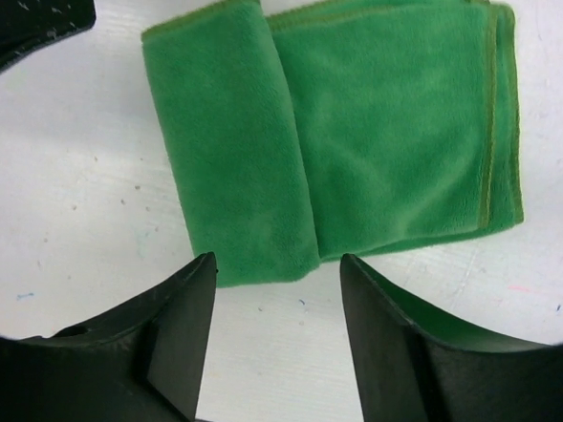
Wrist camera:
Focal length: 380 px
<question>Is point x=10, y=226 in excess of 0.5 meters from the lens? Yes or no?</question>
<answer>no</answer>
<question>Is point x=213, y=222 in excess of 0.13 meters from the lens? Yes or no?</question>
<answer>yes</answer>
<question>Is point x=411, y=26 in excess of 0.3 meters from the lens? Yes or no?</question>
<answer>no</answer>
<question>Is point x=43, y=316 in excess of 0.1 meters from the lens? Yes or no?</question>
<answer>yes</answer>
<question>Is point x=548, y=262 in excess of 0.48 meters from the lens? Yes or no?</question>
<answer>no</answer>
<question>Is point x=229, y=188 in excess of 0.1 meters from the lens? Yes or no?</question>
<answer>yes</answer>
